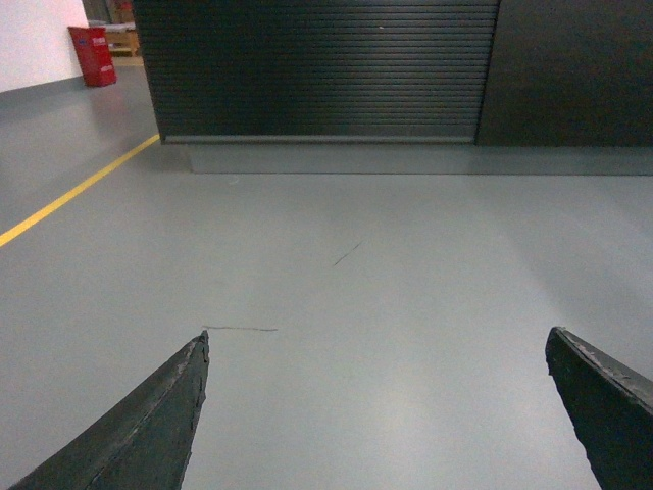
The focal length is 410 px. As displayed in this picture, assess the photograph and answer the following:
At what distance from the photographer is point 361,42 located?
1523 mm

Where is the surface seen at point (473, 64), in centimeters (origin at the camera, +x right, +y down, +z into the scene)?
(53.1, -71.9, 154.6)

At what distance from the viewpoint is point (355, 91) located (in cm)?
160.9

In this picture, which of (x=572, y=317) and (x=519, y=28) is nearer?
(x=572, y=317)

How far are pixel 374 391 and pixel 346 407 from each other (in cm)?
6.9

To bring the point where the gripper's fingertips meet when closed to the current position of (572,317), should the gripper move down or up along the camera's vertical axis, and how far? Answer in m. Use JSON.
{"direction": "down", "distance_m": 0.133}

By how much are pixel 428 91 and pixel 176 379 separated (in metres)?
1.700

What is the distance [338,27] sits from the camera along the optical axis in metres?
1.500

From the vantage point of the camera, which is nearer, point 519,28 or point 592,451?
point 592,451

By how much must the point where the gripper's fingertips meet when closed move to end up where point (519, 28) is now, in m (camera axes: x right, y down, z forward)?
(0.661, -0.840, 1.367)

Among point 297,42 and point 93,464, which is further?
point 297,42

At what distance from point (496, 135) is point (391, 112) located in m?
0.438

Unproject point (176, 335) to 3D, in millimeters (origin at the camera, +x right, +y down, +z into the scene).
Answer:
(-366, 189, 945)

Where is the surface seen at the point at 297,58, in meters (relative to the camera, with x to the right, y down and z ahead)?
(-0.140, -0.747, 1.557)

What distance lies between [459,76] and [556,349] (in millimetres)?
1689

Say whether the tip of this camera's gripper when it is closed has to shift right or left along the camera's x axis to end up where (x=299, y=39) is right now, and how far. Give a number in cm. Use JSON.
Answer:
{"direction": "left", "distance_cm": 13.9}

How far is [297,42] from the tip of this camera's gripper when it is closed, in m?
1.653

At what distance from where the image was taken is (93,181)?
179.8cm

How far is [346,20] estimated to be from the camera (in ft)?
4.889

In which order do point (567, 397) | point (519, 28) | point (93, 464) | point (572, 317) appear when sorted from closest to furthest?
point (93, 464) < point (567, 397) < point (572, 317) < point (519, 28)

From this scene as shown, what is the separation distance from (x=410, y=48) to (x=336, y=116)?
375mm

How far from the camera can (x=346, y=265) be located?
1.189 metres

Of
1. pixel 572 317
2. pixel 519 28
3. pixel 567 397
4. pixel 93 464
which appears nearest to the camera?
pixel 93 464

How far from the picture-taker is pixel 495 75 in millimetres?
1547

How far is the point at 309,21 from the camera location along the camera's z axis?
58.89 inches

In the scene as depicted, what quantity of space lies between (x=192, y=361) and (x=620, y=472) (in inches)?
3.43

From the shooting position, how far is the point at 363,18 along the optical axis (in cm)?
148.5
